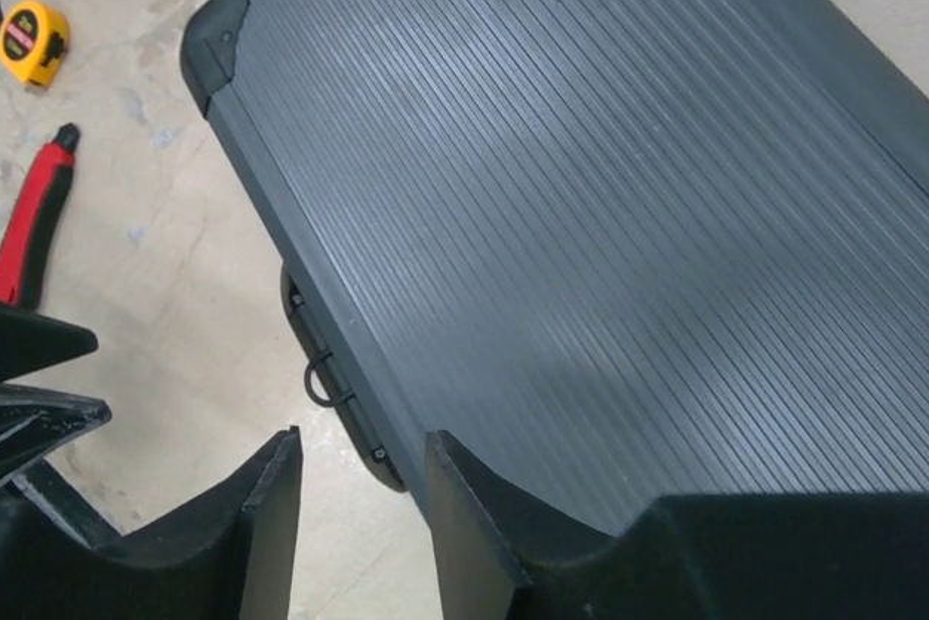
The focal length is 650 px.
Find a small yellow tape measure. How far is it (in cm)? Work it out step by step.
Location: (31, 40)
Opposite edges: (1, 60), (34, 0)
Size in the image = √((34 - 1)² + (60 - 0)²) = 68 px
Real size ≈ 5.2 cm
Depth = focal length × real size / size in the image = 650 × 5.2 / 68 = 49.7 cm
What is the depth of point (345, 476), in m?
0.363
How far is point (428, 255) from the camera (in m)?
0.247
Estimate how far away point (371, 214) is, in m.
0.258
